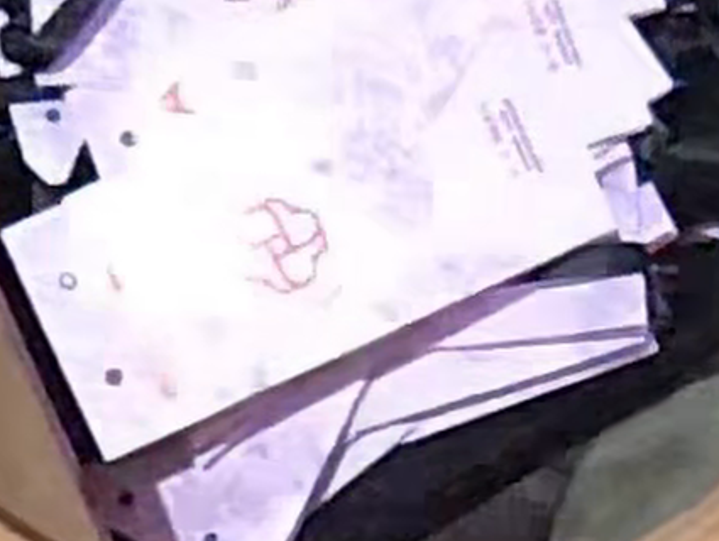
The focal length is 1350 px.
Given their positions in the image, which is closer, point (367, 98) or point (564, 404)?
point (367, 98)

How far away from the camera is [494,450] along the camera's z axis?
2.567 ft

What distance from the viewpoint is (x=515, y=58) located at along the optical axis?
26.13 inches

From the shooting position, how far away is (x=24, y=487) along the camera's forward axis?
576 millimetres

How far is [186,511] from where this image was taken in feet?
2.255

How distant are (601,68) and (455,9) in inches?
3.04

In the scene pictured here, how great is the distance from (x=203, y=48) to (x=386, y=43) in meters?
0.097

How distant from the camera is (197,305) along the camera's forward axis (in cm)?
64.1

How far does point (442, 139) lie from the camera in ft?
2.131

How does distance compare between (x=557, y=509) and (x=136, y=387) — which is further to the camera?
(x=557, y=509)

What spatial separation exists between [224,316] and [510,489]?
0.779ft

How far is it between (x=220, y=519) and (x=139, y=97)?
217 mm

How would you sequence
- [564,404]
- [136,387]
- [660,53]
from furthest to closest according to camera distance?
[564,404]
[660,53]
[136,387]

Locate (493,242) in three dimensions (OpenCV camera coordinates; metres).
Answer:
(0.064, -0.013, 0.640)

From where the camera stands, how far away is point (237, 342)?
2.096 ft

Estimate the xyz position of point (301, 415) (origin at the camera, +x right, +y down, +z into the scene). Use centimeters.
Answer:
(-2.9, 7.4, 69.1)

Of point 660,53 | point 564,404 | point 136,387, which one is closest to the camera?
point 136,387

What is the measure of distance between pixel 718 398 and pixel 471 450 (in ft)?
0.539

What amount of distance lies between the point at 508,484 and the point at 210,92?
0.285 metres

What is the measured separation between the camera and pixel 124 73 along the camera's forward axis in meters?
0.709

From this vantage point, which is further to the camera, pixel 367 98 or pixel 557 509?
pixel 557 509

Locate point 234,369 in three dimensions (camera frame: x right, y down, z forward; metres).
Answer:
(-0.059, 0.047, 0.643)

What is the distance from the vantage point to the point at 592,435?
79.5 cm
